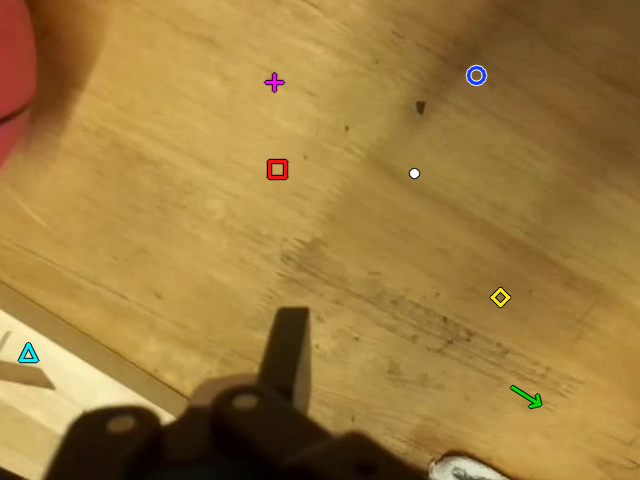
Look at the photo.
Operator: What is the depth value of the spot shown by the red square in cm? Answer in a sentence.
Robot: Looking through the camera, the spot shown by the red square is about 26.2 cm away.
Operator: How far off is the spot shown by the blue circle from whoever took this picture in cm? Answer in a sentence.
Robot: The range from the camera to the spot shown by the blue circle is 22.9 cm.
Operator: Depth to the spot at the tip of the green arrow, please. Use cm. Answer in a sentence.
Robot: The spot at the tip of the green arrow has a depth from the camera of 29.5 cm.
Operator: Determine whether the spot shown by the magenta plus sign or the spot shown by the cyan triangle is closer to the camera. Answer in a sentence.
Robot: The spot shown by the magenta plus sign and the spot shown by the cyan triangle differ in depth, and the closer of them is the spot shown by the magenta plus sign.
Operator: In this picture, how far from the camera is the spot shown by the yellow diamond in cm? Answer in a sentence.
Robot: The distance between the lens and the spot shown by the yellow diamond is 27.2 cm.
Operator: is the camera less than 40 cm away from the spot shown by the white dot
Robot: yes
